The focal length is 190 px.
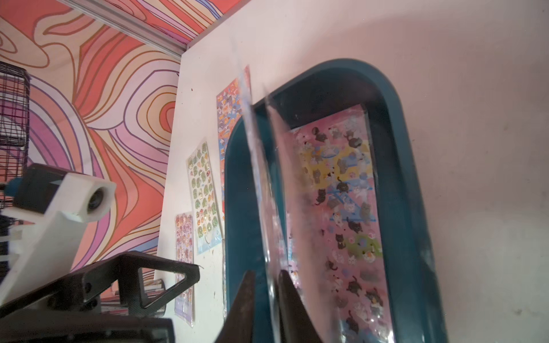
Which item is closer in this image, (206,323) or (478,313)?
(478,313)

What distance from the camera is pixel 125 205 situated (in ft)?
1.834

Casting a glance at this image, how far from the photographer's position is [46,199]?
14.3 cm

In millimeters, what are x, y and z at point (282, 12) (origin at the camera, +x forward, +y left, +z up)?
(267, -24, 207)

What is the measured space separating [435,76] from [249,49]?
0.264m

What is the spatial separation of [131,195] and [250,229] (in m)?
0.513

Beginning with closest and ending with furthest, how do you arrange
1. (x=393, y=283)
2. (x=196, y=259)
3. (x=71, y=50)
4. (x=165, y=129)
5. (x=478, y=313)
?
(x=478, y=313) → (x=393, y=283) → (x=196, y=259) → (x=71, y=50) → (x=165, y=129)

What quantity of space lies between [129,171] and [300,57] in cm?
55.4

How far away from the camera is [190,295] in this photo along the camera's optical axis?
0.394 meters

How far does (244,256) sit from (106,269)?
0.129m

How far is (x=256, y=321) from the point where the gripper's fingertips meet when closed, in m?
0.135

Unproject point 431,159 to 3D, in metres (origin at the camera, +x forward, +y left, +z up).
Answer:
(0.138, -0.120, 0.008)

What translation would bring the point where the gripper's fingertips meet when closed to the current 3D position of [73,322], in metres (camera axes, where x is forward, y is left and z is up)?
(0.009, 0.105, -0.026)

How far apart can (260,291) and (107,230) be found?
0.549 m

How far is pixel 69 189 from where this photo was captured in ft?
0.479

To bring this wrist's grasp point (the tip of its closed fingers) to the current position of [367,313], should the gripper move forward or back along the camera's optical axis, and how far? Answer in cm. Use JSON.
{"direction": "forward", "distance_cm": 5.9}

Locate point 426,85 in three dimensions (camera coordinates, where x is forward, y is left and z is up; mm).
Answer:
(144, -121, 60)

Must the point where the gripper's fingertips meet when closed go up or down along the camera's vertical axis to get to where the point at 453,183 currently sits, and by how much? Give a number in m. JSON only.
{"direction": "up", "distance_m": 0.043}

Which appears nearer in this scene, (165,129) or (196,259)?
(196,259)

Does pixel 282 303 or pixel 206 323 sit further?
pixel 206 323

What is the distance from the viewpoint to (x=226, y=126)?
13.71 inches

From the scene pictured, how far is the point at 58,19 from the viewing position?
425 mm

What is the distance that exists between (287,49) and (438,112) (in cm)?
18.8

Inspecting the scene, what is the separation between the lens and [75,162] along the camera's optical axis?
474 millimetres

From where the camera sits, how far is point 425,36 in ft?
0.481

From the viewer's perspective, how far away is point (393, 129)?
10.4cm

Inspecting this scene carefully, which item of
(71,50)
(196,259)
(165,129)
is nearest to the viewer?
(196,259)
